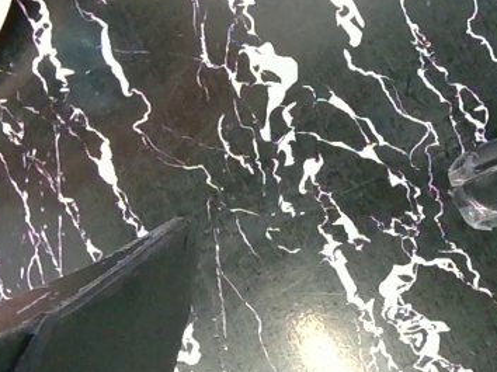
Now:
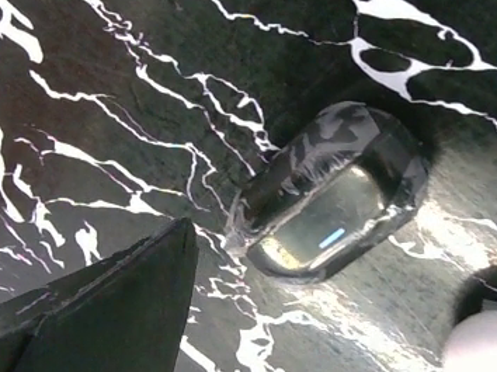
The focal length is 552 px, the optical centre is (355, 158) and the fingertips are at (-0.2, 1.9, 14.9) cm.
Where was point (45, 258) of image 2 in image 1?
[268, 172]
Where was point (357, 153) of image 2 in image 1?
out of view
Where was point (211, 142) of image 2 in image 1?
[444, 126]
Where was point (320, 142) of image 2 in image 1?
out of view
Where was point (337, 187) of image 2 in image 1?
out of view
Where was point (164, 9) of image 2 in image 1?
[456, 43]
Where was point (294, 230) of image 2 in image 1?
out of view
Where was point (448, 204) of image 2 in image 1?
out of view
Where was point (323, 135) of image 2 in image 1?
out of view
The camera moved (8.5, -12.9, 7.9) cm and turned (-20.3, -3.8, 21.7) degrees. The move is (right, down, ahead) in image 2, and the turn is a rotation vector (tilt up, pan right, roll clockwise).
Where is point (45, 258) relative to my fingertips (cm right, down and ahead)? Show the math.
In image 1: (268, 172)
Lens distortion: small
Without the rotation = (268, 172) rotated by (20.3, 3.8, -21.7) degrees = (276, 2)
Shift in y = 2 − 258 = -256 px
Pixels from centre = 2 − 158 = -156 px
Depth = (focal length × move down − pixels from centre × move ahead) / shift = (552 × (-12.9) − (-156) × 7.9) / (-256) = (-7120.8 − (-1232.4)) / (-256) = -5888.4 / (-256) = 23.0 cm
Right of the camera = (x − centre x) × depth / focal length = (45 − 355) × 23.0 / 552 = -12.9 cm
Down from the camera = (y − centre y) × depth / focal length = (258 − 158) × 23.0 / 552 = 4.2 cm
From the fingertips = (right, down, depth) − fingertips = (-12.9, 4.2, 23.0) − (-0.2, 1.9, 14.9) = (-12.7, 2.3, 8.1) cm
Would closing now pinch that exact spot? no
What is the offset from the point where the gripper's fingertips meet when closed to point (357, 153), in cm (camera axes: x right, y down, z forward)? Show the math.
In image 1: out of view, so can't triangulate
Estimated depth ≈ 14.5 cm
Right of the camera = (x − centre x) × depth / focal length = (357 − 355) × 14.5 / 552 = 0.1 cm
Down from the camera = (y − centre y) × depth / focal length = (153 − 158) × 14.5 / 552 = -0.1 cm
From the fingertips = (right, down, depth) − fingertips = (0.1, -0.1, 14.5) − (-0.2, 1.9, 14.9) = (0.3, -2.0, -0.4) cm
Would closing now pinch that exact spot? maybe
